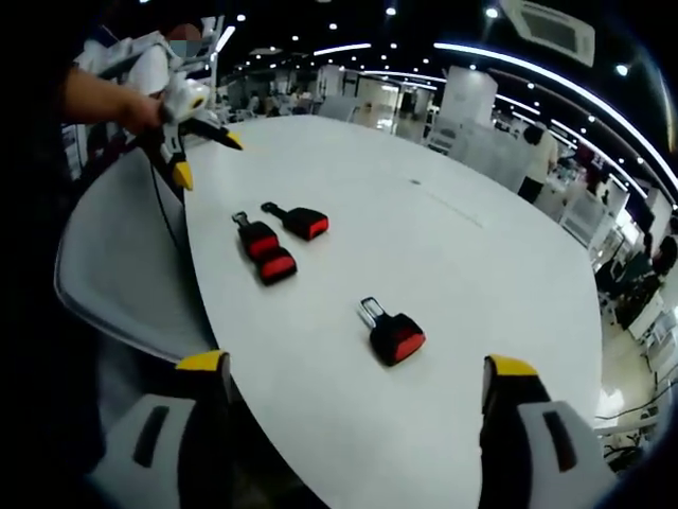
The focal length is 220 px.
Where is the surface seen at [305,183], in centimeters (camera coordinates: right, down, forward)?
(-10.3, -19.1, 53.8)

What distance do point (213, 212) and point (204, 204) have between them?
5.7 centimetres

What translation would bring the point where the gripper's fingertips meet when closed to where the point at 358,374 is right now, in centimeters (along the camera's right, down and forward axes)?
(0.9, 6.1, 9.0)

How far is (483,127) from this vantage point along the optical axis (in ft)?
2.862

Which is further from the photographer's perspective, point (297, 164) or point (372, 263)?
point (297, 164)

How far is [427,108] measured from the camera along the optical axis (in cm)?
433.9

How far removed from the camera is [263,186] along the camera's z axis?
0.513m

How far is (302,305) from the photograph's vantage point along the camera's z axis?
0.899ft

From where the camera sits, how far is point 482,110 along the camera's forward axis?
319.2cm

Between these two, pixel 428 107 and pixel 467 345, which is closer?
pixel 467 345

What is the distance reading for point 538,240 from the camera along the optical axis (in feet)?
1.698

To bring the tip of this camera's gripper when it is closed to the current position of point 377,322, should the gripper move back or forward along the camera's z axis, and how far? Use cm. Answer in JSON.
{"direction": "forward", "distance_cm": 11.9}

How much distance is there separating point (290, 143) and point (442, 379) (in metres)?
0.969

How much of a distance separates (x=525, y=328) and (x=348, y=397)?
0.309 metres

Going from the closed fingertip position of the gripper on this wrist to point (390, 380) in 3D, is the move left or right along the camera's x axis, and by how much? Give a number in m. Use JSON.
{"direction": "right", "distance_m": 0.043}

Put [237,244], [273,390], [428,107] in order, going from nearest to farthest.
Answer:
[273,390] < [237,244] < [428,107]

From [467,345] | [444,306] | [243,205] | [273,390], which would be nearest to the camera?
[273,390]

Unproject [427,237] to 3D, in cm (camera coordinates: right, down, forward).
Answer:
(15.9, -4.4, 42.0)

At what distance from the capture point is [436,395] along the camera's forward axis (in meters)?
0.201

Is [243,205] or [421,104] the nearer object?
[243,205]

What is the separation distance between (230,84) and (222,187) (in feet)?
17.102

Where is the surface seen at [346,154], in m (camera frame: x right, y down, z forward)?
(0.002, -0.399, 0.785)

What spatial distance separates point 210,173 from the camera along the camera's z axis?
57.3 cm

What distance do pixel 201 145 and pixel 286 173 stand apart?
2.330ft

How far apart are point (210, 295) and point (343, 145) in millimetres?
853

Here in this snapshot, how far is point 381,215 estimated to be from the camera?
45.6 cm

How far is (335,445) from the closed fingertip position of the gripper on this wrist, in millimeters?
118
